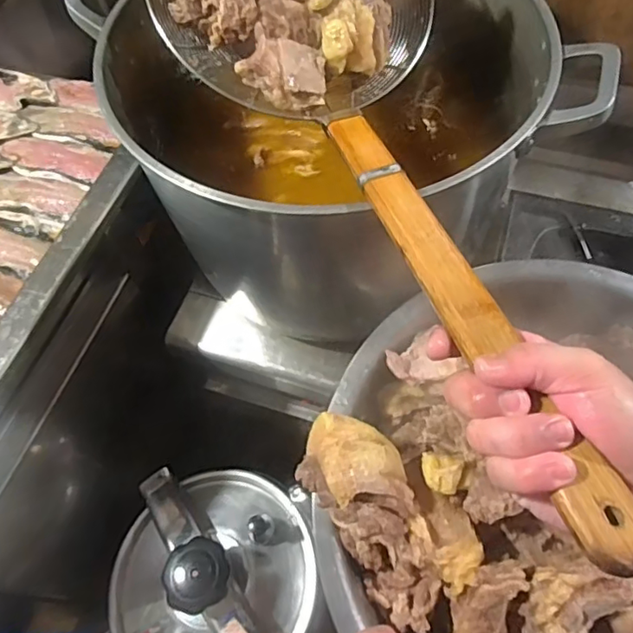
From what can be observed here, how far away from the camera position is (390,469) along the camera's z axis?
554 millimetres

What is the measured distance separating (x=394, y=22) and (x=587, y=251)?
43.8 centimetres

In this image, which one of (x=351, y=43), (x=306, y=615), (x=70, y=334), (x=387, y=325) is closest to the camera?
(x=351, y=43)

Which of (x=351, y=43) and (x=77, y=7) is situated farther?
(x=77, y=7)

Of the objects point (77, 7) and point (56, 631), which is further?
point (56, 631)

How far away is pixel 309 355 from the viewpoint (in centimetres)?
74.1

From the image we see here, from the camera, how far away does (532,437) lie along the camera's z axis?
28.4cm

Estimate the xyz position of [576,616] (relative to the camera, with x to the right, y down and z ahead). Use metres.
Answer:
(0.213, 0.238, 0.493)

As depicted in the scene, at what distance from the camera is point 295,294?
688 millimetres

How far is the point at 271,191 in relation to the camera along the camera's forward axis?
0.636m

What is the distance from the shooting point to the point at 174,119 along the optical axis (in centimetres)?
62.0

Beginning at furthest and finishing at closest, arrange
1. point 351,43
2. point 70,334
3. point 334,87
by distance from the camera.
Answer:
1. point 70,334
2. point 334,87
3. point 351,43

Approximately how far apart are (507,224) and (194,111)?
18.23 inches

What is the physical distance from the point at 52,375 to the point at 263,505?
1.068 ft

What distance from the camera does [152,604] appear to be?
2.612 ft

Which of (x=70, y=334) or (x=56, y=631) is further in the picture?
(x=56, y=631)

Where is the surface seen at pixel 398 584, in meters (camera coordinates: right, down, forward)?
(0.080, 0.246, 0.575)

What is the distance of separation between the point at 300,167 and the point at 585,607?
0.499 meters

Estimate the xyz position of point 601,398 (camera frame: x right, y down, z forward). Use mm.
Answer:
(142, 39, 285)

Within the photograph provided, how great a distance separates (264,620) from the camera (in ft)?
2.487

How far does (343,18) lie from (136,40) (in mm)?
234

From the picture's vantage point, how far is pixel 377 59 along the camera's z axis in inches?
19.94

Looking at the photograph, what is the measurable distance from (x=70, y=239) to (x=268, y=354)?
280 millimetres
